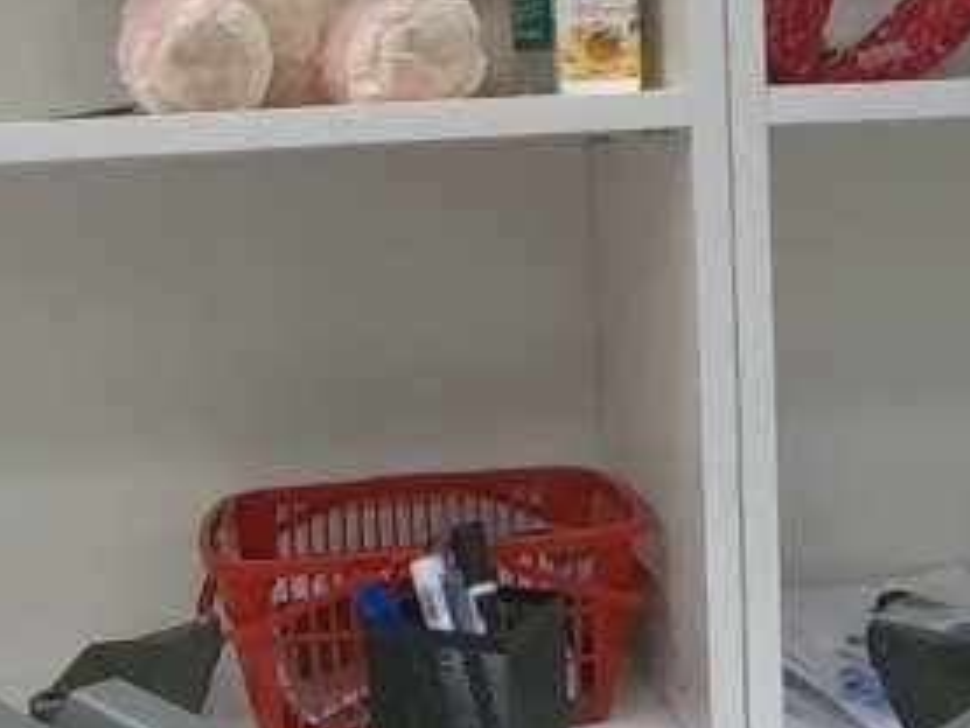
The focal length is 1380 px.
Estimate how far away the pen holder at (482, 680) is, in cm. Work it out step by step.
Real size ~ 9.1 cm
Opposite edges: (374, 684), (567, 677)
Size in pixels = sqrt((567 - 374)**2 + (684 - 677)**2) = 193 px
Depth = focal length * real size / size in pixels = 1380 * 9.1 / 193 = 65.1 cm
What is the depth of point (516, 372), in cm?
90.4
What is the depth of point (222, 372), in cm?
87.7
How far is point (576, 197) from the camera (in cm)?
89.6
